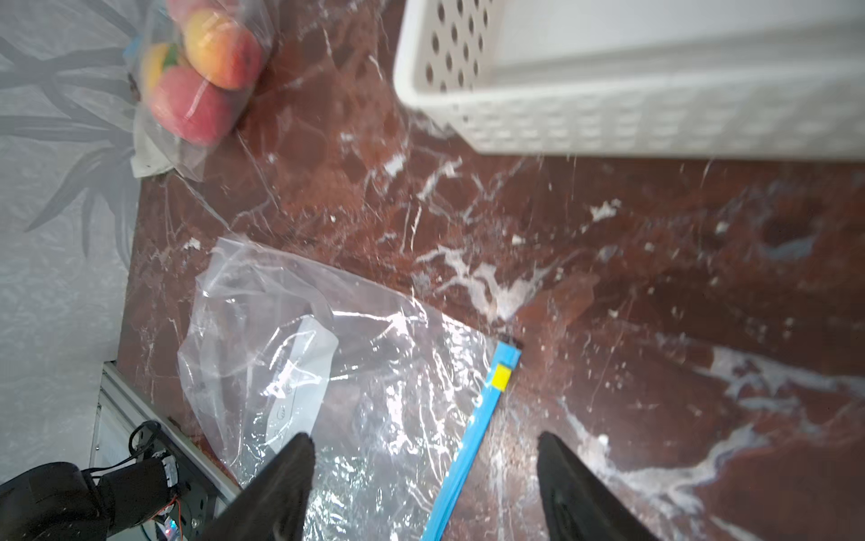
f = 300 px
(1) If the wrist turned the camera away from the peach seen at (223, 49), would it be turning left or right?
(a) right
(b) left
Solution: a
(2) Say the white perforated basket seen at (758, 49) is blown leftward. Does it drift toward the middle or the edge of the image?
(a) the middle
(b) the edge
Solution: a
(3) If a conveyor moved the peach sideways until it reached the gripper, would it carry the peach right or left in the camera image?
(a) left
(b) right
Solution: b
